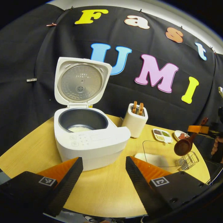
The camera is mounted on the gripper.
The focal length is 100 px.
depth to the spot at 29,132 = 70 cm
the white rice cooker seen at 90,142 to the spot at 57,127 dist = 15 cm
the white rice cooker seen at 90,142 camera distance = 22 cm
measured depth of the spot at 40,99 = 73 cm
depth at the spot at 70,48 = 61 cm
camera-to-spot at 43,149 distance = 32 cm
